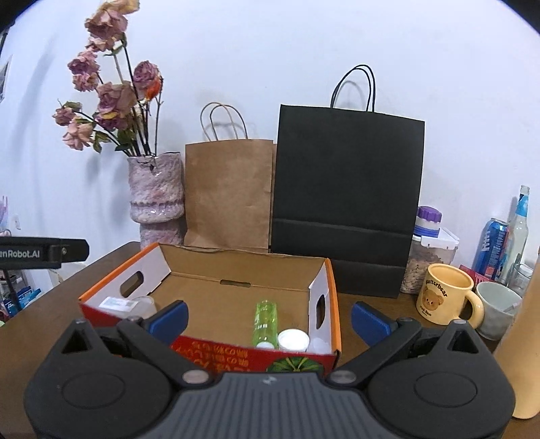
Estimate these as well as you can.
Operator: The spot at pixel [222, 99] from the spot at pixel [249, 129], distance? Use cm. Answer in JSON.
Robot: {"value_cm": 9.8}
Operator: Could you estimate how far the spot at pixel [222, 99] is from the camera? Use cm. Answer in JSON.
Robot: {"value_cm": 49.3}
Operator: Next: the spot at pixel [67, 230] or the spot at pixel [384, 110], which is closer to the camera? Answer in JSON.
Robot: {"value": "spot at pixel [384, 110]"}
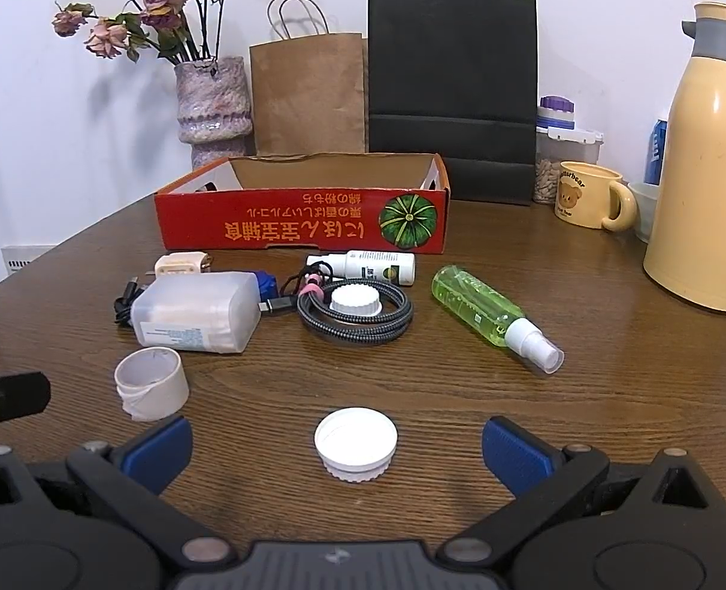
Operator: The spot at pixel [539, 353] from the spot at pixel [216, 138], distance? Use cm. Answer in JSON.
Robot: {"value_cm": 63.2}
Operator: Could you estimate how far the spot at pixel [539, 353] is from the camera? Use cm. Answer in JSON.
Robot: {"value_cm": 27.2}
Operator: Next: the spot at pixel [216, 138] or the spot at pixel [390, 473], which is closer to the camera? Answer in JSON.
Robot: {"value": "spot at pixel [390, 473]"}
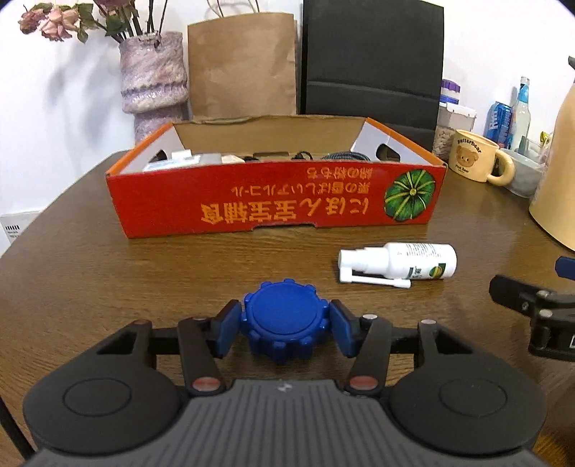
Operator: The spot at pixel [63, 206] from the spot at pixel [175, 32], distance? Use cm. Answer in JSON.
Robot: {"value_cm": 35.2}
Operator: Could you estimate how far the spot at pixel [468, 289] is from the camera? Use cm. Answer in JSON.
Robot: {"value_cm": 19.0}
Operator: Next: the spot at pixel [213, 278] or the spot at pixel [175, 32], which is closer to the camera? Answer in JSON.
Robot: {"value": "spot at pixel [213, 278]"}
